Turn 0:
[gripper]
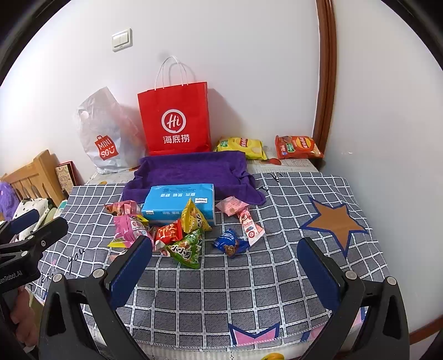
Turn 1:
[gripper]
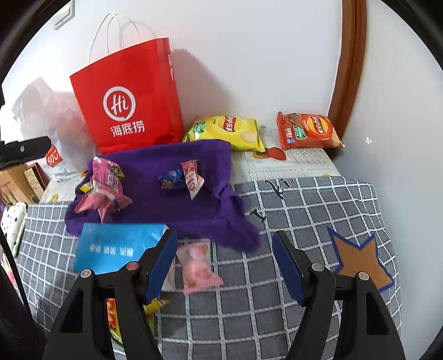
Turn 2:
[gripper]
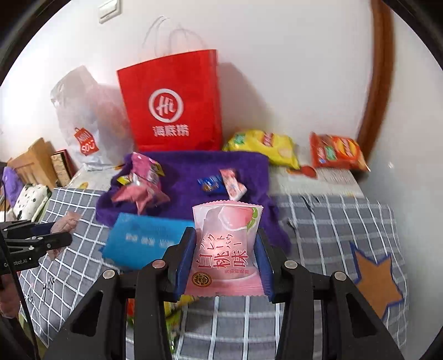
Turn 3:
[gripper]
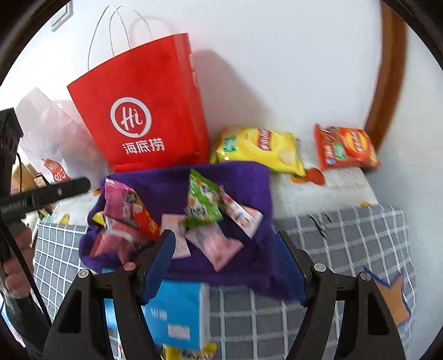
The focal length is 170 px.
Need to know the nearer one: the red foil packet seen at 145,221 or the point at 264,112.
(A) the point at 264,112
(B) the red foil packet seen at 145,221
(B) the red foil packet seen at 145,221
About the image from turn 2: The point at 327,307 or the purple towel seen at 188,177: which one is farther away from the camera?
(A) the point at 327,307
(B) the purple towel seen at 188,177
(B) the purple towel seen at 188,177
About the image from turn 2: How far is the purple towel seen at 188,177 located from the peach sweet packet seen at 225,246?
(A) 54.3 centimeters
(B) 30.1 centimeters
(B) 30.1 centimeters
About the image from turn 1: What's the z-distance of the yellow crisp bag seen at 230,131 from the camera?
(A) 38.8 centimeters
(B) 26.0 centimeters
(A) 38.8 centimeters
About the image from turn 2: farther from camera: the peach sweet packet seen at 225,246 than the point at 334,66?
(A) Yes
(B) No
(B) No
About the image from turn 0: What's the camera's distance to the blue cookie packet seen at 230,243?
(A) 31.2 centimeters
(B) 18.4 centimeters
(A) 31.2 centimeters
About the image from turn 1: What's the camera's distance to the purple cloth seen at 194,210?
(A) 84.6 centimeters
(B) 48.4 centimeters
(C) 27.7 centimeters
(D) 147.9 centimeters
(C) 27.7 centimeters
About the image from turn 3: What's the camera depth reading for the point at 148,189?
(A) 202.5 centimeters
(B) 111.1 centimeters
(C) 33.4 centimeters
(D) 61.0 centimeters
(C) 33.4 centimeters
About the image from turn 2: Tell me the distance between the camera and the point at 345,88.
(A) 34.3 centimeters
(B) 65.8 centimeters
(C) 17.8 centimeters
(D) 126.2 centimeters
(A) 34.3 centimeters
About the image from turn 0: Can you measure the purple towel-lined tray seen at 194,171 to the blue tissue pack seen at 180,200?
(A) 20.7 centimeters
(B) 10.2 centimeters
(A) 20.7 centimeters
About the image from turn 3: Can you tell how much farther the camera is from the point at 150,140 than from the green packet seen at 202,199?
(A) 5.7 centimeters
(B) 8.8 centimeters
(A) 5.7 centimeters
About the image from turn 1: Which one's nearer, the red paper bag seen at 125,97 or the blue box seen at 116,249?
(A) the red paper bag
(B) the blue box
(B) the blue box
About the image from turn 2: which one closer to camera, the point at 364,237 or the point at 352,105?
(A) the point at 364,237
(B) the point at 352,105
(A) the point at 364,237
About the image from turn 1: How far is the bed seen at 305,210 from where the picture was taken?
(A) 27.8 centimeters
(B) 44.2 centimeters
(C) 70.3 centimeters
(A) 27.8 centimeters
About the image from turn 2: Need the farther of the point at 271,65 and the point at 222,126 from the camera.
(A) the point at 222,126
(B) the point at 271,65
(A) the point at 222,126
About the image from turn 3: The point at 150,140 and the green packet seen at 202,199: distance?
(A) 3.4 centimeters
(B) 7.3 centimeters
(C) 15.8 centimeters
(C) 15.8 centimeters
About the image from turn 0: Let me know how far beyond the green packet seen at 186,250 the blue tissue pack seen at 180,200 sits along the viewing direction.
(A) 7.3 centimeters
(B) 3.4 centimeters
(A) 7.3 centimeters
